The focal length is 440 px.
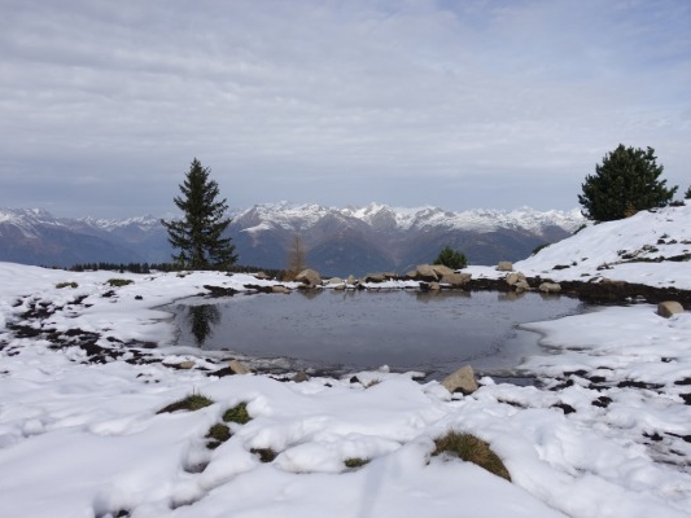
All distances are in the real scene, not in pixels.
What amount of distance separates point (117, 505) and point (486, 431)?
5172 millimetres

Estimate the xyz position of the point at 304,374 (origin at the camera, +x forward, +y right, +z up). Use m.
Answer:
(11.40, -1.08, -3.00)

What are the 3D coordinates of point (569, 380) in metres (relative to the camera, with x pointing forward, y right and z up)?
(10.93, 5.51, -2.98)

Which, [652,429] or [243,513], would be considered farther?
[652,429]

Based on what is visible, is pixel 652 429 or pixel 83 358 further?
pixel 83 358

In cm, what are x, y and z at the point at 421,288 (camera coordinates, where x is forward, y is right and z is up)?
(3070, 528, -203)

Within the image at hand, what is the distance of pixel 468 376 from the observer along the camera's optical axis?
1025cm

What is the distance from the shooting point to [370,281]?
33.3 m

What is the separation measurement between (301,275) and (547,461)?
27.7 m

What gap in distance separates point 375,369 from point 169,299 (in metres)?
15.9

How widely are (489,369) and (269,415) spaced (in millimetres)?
7127

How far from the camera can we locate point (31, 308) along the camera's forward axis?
65.7 ft

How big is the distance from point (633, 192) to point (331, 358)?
136 ft

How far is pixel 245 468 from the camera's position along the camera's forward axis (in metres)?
6.08

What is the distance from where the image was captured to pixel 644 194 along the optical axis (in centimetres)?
4297

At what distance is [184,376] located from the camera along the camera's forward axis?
447 inches

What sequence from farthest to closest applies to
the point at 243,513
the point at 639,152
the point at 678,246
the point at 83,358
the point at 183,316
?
1. the point at 639,152
2. the point at 678,246
3. the point at 183,316
4. the point at 83,358
5. the point at 243,513

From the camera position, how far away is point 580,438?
23.9 feet

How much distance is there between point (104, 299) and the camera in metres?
22.7

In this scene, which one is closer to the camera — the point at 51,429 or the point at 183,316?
the point at 51,429

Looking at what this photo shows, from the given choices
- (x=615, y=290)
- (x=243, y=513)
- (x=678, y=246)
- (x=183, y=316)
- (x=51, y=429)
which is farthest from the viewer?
(x=678, y=246)

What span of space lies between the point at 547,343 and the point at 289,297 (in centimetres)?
1603

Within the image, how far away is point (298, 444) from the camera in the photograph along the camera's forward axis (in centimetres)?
664
